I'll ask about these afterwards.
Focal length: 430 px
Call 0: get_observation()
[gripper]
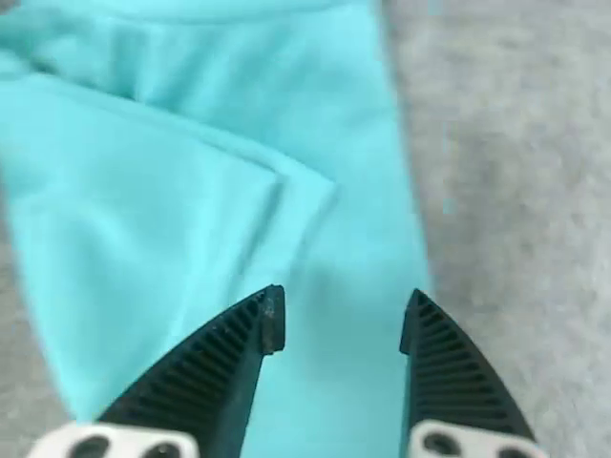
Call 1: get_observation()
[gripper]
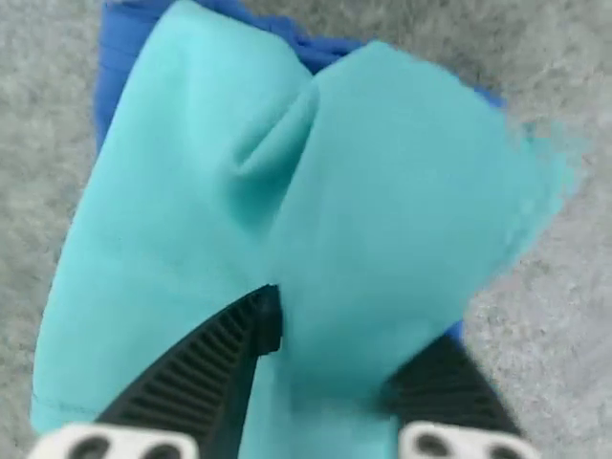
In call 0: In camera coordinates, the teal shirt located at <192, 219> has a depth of 0.164 m.
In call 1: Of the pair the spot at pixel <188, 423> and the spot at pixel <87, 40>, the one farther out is the spot at pixel <87, 40>.
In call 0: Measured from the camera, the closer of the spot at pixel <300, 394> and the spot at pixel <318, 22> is the spot at pixel <318, 22>.
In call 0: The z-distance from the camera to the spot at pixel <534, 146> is 0.180 m.
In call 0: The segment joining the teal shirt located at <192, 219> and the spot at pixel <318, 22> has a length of 0.086 m.
